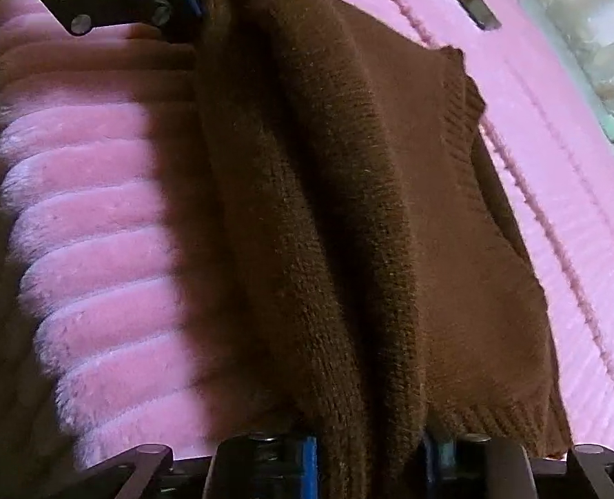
Range to point (459, 480)?
Answer:
approximately 83 millimetres
Kindly provide the distance between point (319, 251) and point (565, 144).
Answer:
approximately 694 millimetres
how far point (32, 46) from point (67, 351)
Answer:
approximately 101 millimetres
